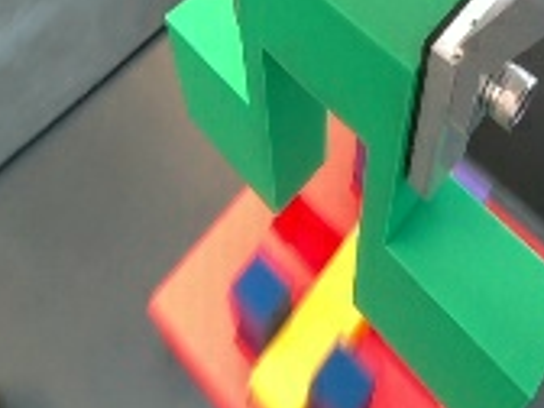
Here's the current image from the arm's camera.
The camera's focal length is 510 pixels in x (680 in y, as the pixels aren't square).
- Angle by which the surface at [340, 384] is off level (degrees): 2
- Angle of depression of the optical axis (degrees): 59
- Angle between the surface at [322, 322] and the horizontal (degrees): 1
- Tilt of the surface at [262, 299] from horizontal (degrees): 1
